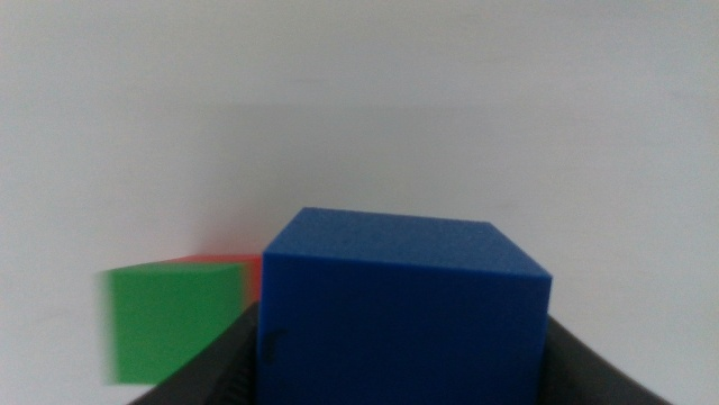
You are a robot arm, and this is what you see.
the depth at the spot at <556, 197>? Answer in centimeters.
31.1 centimeters
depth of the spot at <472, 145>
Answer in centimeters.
31.5 centimeters
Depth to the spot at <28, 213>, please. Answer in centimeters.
32.2 centimeters
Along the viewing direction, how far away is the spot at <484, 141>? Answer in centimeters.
31.4 centimeters
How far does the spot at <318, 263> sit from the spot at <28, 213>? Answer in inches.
11.7 inches
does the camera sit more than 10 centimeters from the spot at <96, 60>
Yep
